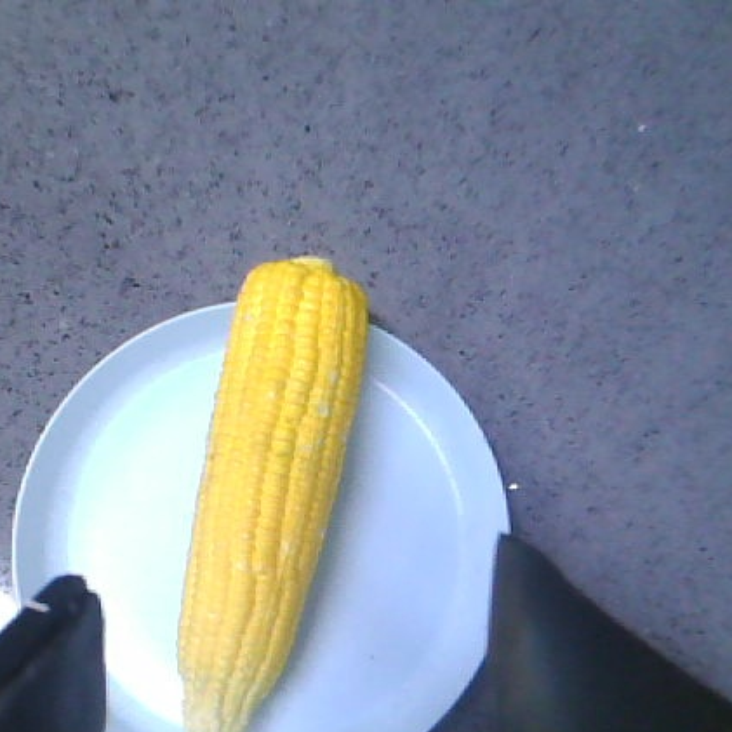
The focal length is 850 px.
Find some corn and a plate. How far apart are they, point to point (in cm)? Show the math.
Corn: at (287, 392), depth ≈ 29.3 cm
Plate: at (392, 633), depth ≈ 32.0 cm
Gap across the image ≈ 9.8 cm
Depth gap = 32.0 − 29.3 = 2.7 cm
Total distance = √(gap across the image² + depth gap²) = √(9.8² + 2.7²) = 10.2 cm
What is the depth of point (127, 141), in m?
0.391
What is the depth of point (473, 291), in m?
0.367
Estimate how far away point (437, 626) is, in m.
0.317
